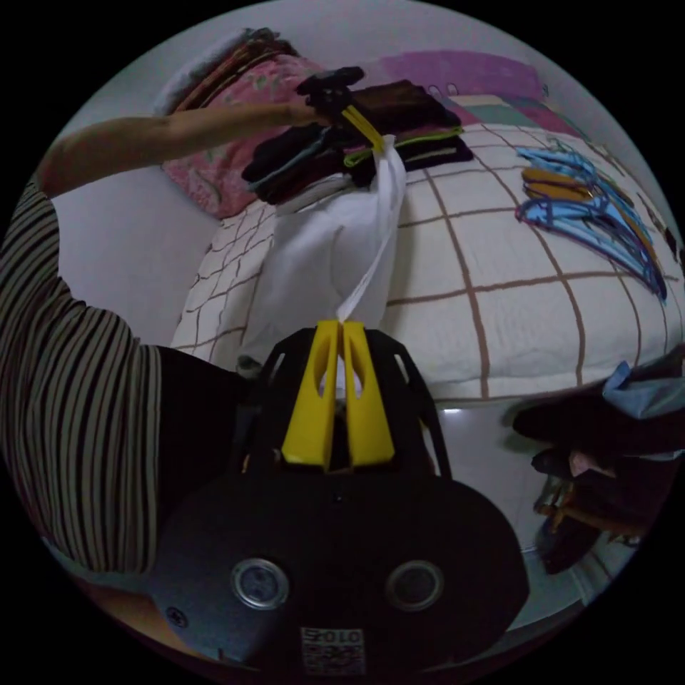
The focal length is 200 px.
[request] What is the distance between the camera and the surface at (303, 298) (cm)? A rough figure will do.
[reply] 57 cm
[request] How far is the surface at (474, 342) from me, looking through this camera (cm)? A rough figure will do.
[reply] 37 cm
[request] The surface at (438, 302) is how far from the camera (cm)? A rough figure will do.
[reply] 42 cm
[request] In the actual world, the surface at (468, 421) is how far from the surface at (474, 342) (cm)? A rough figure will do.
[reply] 102 cm
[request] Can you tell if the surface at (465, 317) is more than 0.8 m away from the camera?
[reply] no
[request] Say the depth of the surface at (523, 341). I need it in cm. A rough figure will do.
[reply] 32 cm
